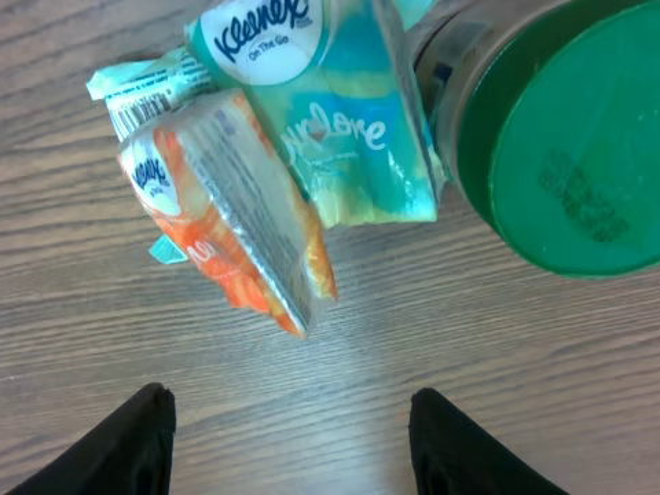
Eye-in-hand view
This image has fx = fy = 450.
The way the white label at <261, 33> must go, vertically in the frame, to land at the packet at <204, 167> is down.
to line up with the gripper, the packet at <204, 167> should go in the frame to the right.
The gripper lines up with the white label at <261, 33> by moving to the left.
